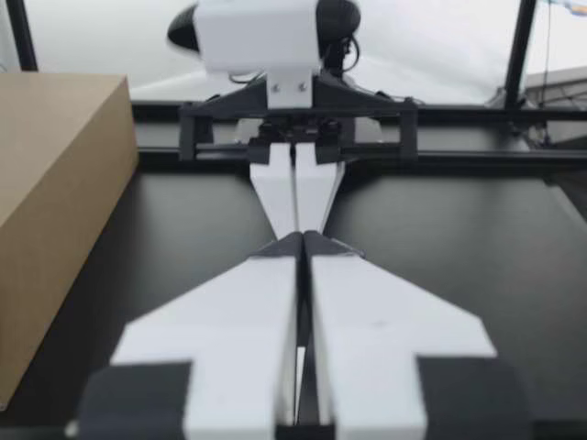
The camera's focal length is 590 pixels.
the spot at pixel <462, 69> range from camera: 38.0 inches.
camera-to-spot at pixel <197, 215> distance: 26.3 inches.
range to the spot at pixel <372, 51>: 40.7 inches.
depth reading for the spot at pixel <227, 170>: 30.0 inches.
lens-to-spot at pixel <81, 247> distance: 22.8 inches.
the spot at pixel <8, 190> distance from the spot at pixel <372, 51>: 28.3 inches.
